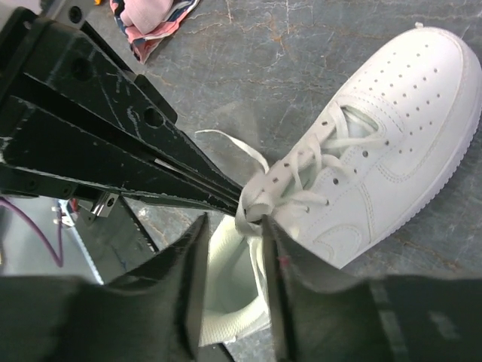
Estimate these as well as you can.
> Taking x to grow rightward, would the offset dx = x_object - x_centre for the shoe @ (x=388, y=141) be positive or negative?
positive
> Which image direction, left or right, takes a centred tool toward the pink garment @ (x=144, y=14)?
left
